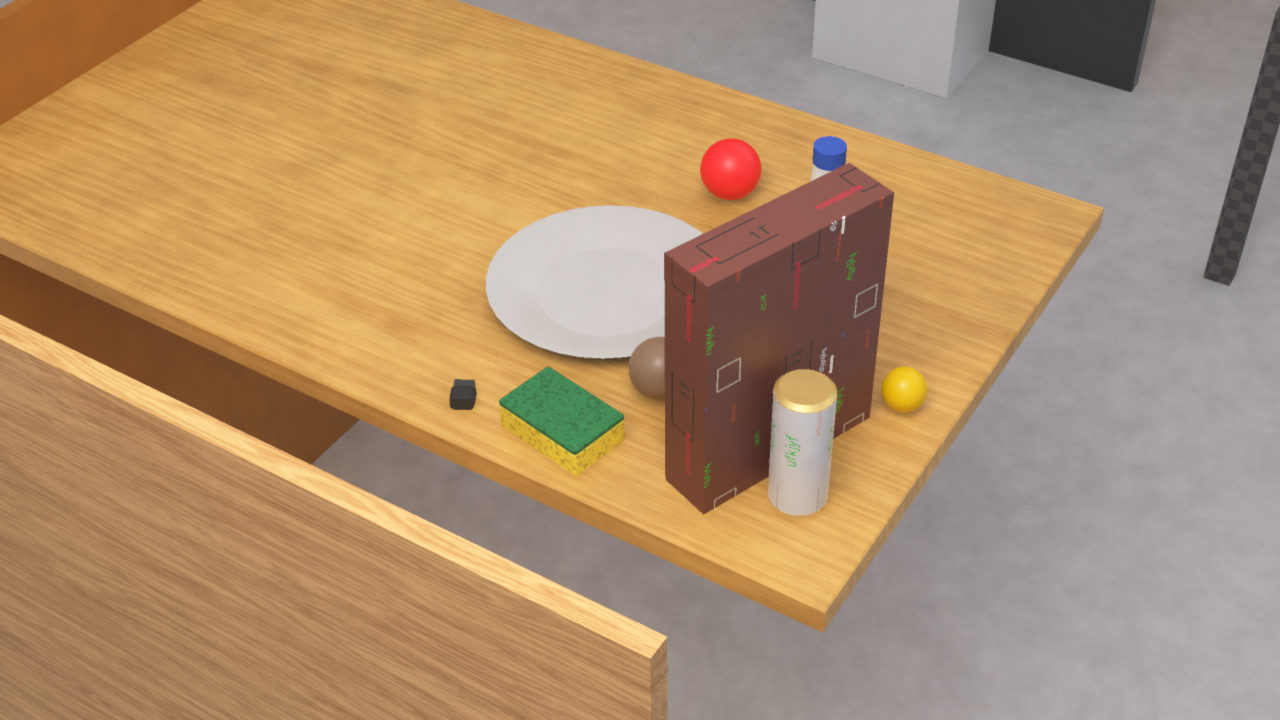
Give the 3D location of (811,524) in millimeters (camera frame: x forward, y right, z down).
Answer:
(1447, 150, 144)

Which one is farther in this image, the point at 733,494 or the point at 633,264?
the point at 633,264

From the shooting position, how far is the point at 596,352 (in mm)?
1593

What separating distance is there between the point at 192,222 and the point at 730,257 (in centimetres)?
73.7

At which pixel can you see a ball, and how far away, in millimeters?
[730, 169], 1757 millimeters

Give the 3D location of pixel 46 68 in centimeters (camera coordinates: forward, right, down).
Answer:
(196.3, -70.6, -34.7)

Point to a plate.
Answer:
[586, 279]

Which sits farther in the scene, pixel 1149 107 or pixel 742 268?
pixel 1149 107

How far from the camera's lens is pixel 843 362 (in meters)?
1.465

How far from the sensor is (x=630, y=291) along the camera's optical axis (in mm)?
1684

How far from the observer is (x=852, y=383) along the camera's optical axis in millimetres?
1493

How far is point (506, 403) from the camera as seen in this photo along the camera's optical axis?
4.983ft

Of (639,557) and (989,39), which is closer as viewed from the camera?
(639,557)

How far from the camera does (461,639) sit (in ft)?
3.716

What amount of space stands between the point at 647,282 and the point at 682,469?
30.0cm

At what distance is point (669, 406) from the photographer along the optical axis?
1421 mm

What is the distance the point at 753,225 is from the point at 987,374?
1.212ft

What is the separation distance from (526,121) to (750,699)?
3.074 ft

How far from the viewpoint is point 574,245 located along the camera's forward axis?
1737mm
